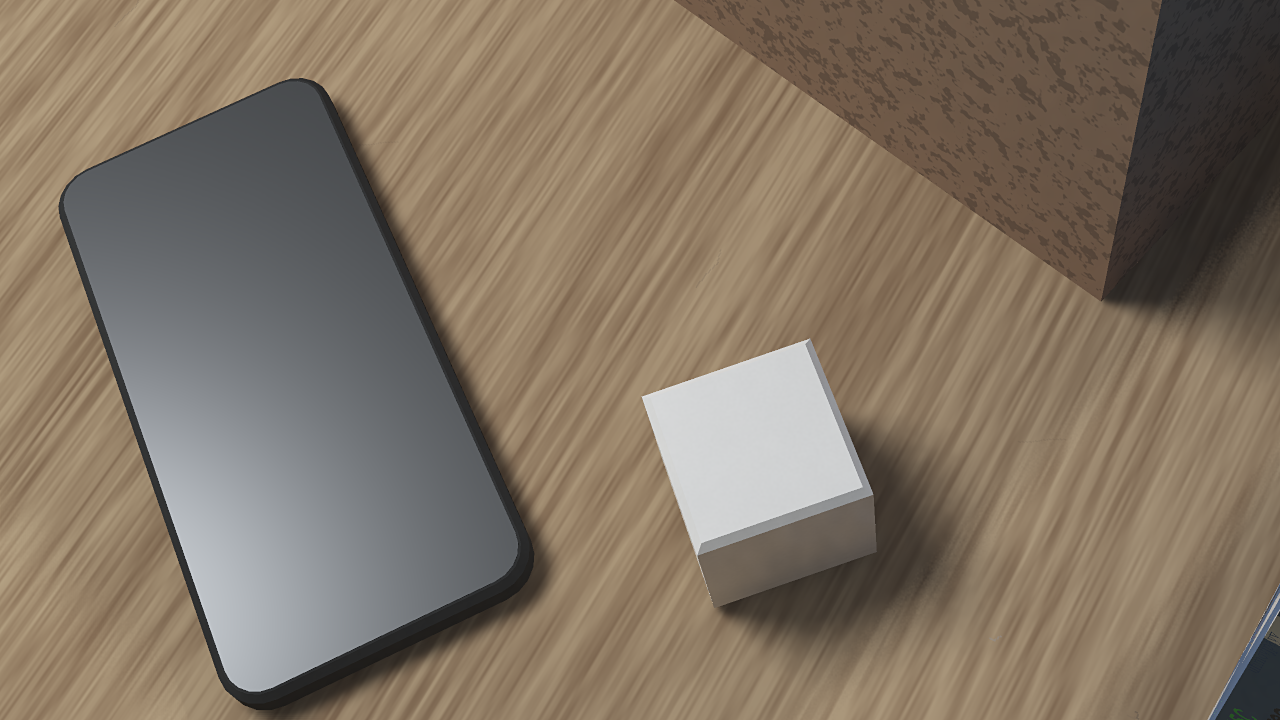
how far away is the block at pixel (763, 472) from the camera in this shot
In centimetres, please.
Answer:
33.1 centimetres
Estimate the distance that separates the block at pixel (763, 472) and the phone at pixel (290, 396). In centimetres, please.
Answer:
11.1 centimetres
Guess how far the phone at pixel (290, 396) is from the lens. In centimetres, please.
Answer:
38.2 centimetres
Tell me the distance from the viewpoint to pixel (618, 532). In centimetres, please.
Answer:
36.7 centimetres
